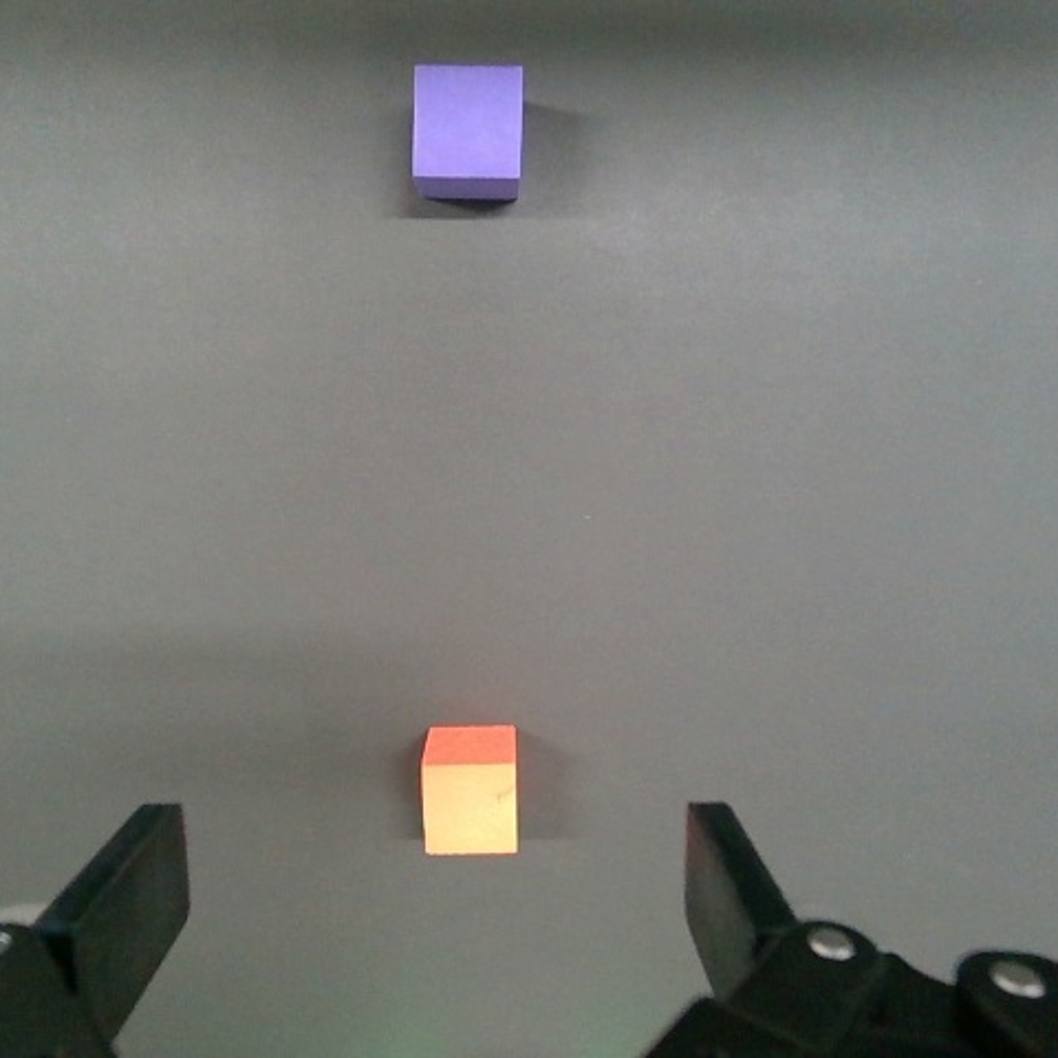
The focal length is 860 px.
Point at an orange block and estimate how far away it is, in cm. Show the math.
Position in the image: (466, 761)
Opposite edges: (469, 728), (469, 854)
Apparent size = 854 - 728 = 126 px
True size: about 8.1 cm
Depth = focal length * true size / apparent size = 860 * 8.1 / 126 = 55.3 cm
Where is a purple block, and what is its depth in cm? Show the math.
Position in the image: (466, 137)
Opposite edges: (413, 133), (521, 133)
Apparent size = 521 - 413 = 108 px
True size: about 6.1 cm
Depth = focal length * true size / apparent size = 860 * 6.1 / 108 = 48.6 cm
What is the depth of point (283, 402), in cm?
56.6
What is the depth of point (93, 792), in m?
0.620
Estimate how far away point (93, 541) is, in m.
0.587
